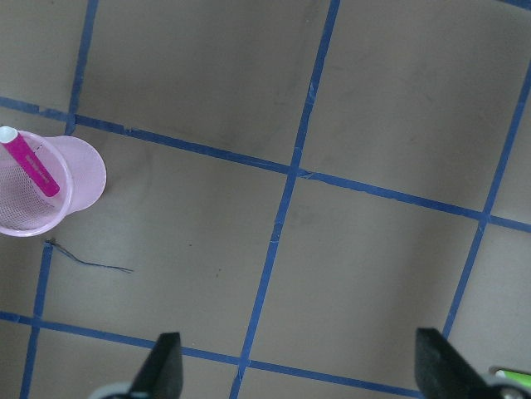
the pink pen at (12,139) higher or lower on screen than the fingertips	higher
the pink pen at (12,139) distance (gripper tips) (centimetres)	28
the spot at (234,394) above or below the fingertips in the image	below
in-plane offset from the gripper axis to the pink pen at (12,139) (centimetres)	left 21 and up 9
